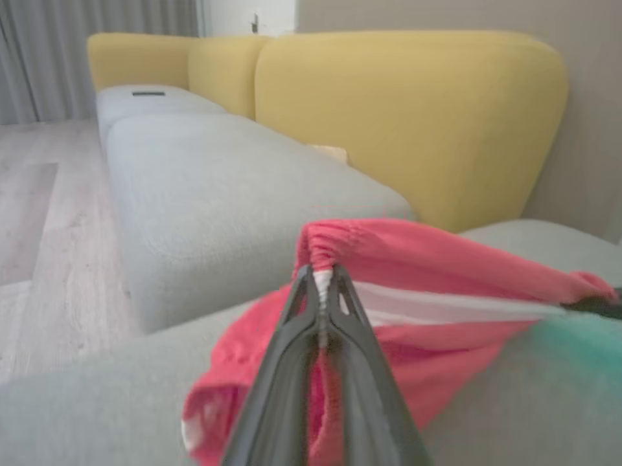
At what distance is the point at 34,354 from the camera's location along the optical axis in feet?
2.258

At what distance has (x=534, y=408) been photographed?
0.215 m

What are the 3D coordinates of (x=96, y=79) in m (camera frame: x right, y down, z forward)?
(-1.505, -1.080, 2.246)

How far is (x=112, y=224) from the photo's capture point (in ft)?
3.935

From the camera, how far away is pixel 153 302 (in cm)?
46.9

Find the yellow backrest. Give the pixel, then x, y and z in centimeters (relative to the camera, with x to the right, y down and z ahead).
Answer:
(411, 117), at (23.0, -26.4, 72.2)

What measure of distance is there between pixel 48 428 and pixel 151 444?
7.6cm

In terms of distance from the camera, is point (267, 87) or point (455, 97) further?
point (267, 87)

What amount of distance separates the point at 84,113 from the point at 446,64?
3366mm

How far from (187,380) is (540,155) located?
2.750 ft

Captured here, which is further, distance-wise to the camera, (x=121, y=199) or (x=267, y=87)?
(x=267, y=87)

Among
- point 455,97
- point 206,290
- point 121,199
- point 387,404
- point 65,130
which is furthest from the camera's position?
point 65,130

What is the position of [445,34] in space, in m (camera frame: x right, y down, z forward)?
(0.294, -0.435, 0.688)

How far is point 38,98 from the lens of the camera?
271.2cm

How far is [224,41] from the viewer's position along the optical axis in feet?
5.638

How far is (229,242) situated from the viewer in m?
0.490

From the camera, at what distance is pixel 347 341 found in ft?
0.243

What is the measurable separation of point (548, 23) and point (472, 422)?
0.913 metres
